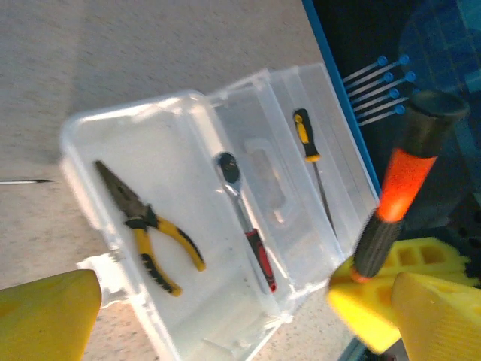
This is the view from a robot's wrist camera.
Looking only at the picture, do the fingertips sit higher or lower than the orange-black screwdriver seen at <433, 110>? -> lower
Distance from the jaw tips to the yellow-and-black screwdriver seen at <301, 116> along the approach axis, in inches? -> 10.2
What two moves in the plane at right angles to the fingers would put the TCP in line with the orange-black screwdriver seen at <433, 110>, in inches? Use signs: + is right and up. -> 2.1, 2.1
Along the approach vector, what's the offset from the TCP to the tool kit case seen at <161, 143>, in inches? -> 10.2
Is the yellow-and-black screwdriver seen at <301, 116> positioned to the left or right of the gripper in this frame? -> right
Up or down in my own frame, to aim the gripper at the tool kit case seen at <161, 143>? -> down
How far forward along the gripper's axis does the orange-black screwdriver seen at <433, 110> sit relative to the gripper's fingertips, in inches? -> 0.6
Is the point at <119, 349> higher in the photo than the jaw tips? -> no
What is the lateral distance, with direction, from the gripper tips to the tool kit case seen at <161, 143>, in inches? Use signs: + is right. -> -3.9
